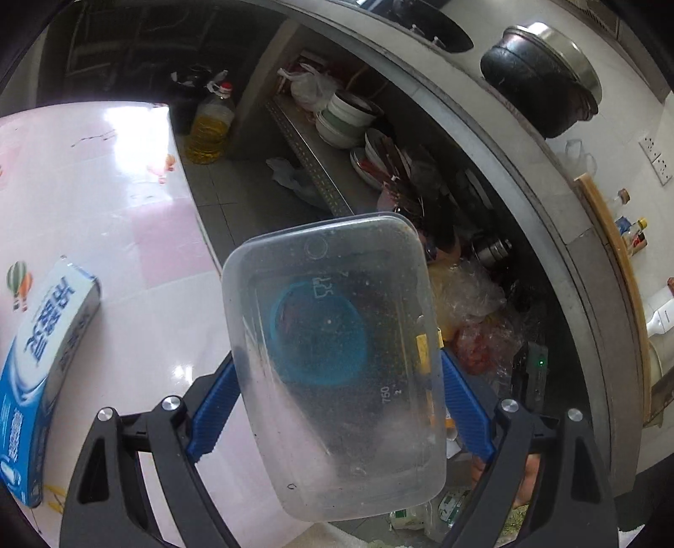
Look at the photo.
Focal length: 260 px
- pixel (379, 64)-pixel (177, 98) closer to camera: Pixel (379, 64).
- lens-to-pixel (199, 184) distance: 80.0 cm.
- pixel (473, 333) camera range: 50.3 cm.
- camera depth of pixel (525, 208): 30.4 cm.
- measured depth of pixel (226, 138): 85.4 cm.
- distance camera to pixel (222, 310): 21.1 cm.
